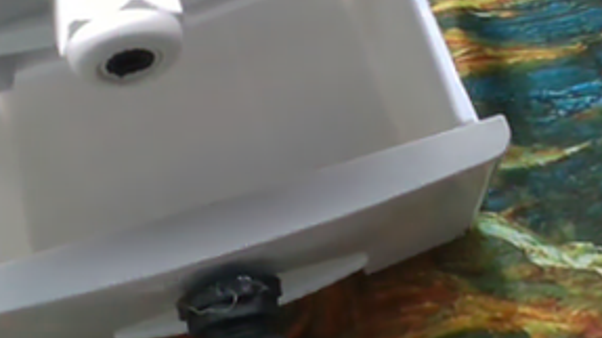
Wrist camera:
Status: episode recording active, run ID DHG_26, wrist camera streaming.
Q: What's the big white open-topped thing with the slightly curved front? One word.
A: Drawer
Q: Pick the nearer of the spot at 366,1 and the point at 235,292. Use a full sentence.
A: Out of the spot at 366,1 and the point at 235,292, closest to the camera is the point at 235,292.
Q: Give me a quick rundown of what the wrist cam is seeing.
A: An open, empty-looking white drawer fills most of the view, seen at a tilt from above. A white rounded part with a dark hole pokes in at the top left, and a black part shows at the bottom edge. Underneath is a glossy surface with swirls of blue, green, orange and brown.
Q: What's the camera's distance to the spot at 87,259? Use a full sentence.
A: The camera depth at the spot at 87,259 is 196 millimeters.
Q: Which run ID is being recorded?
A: DHG_26
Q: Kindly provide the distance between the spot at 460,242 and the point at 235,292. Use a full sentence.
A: distance from the spot at 460,242 to the point at 235,292 is roughly 166 millimeters
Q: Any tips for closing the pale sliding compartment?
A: Push gently and evenly on its front panel, and make sure nothing is in the way before it shuts.
